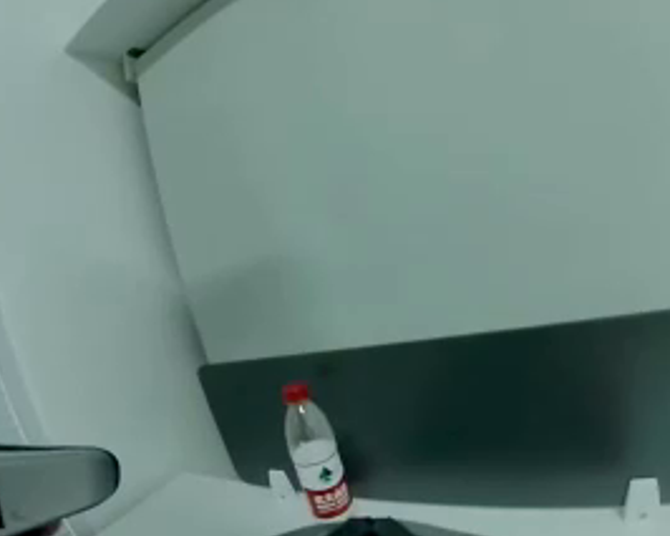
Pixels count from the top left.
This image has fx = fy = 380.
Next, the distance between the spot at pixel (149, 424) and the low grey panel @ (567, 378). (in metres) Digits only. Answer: 0.802
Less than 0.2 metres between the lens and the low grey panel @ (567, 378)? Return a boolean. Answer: False
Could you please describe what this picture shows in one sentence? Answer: A plastic bottle with a label stands on a white surface in front of a dark panel, with a large pale panel and wall behind it and parts of what looks like a gripper at the edge of the view.
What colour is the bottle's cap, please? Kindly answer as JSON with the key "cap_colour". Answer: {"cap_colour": "red"}
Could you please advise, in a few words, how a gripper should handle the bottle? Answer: Grip the body gently, keeping it upright.
